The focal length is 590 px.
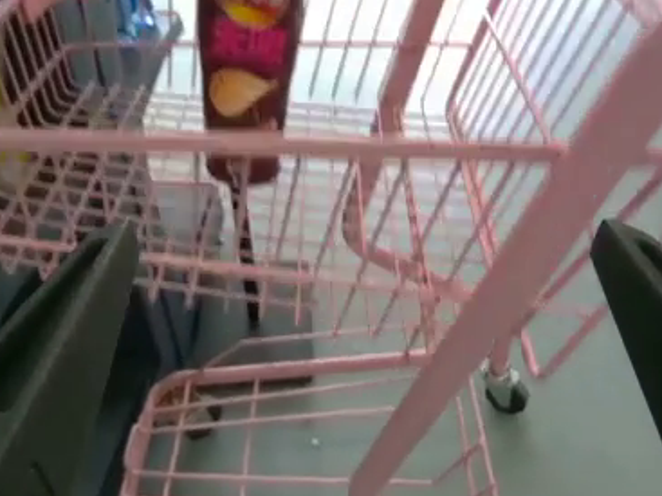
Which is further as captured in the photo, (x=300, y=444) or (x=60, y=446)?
(x=300, y=444)

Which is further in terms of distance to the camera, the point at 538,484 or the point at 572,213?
the point at 538,484

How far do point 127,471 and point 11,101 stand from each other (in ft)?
1.523

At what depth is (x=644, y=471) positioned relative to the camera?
91.6 cm

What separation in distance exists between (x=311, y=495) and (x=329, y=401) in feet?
0.516

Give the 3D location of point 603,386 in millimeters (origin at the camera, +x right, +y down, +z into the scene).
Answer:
(464, 237, 1017)

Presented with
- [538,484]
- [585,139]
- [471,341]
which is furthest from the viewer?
[538,484]

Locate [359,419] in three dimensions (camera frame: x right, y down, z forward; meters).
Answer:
(0.047, 0.276, 0.953)

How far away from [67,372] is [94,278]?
1.9 centimetres

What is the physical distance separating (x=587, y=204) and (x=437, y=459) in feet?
2.391

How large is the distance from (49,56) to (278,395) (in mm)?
609

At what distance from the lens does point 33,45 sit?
51.4 cm

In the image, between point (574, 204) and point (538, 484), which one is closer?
point (574, 204)

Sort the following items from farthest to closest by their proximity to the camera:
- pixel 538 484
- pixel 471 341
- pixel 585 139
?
pixel 538 484 > pixel 471 341 > pixel 585 139

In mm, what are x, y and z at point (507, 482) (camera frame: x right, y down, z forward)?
(269, 358, 903)

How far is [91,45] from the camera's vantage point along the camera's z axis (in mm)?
596

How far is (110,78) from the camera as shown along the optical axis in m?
0.650

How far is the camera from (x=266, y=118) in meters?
0.442

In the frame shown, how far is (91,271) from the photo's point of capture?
0.105 m

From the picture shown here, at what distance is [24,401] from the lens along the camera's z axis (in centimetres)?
7.7

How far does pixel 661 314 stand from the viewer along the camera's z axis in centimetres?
9.8

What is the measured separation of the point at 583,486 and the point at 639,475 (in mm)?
92

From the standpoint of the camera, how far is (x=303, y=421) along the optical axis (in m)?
0.945
